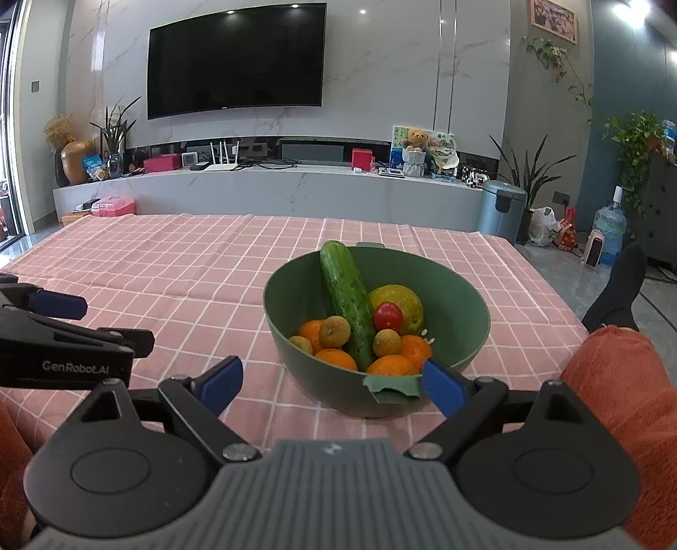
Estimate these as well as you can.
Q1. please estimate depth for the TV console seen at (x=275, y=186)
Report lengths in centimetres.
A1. 170.4 cm

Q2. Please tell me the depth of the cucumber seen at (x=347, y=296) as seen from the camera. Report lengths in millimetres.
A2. 281 mm

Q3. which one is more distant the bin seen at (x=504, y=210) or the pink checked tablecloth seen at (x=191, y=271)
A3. the bin

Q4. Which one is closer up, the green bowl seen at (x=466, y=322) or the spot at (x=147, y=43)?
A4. the green bowl seen at (x=466, y=322)

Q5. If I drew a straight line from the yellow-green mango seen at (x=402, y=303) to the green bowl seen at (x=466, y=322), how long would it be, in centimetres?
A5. 6.3 cm

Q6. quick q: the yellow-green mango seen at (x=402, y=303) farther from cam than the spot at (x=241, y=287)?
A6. nope

